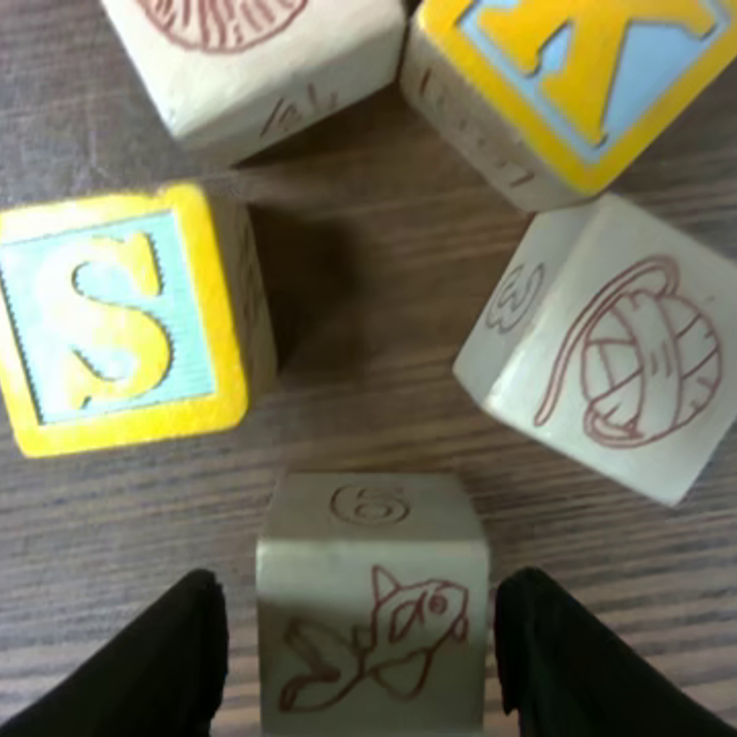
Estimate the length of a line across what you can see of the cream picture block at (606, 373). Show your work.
Real size: about 3.0 cm
Edge pixels: (562, 451), (685, 236)
Apparent size = sqrt((685 - 562)^2 + (451 - 236)^2) = 248 px
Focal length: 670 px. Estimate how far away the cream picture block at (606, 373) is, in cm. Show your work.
Distance = focal length * real size / apparent size = 670 * 3.0 / 248 = 8.1 cm
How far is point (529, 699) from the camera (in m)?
0.083
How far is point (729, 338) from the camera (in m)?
0.081
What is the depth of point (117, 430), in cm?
8.1
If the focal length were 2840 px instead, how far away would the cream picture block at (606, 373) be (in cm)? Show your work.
Distance = focal length * real size / apparent size = 2840 * 3.0 / 248 = 34.4 cm
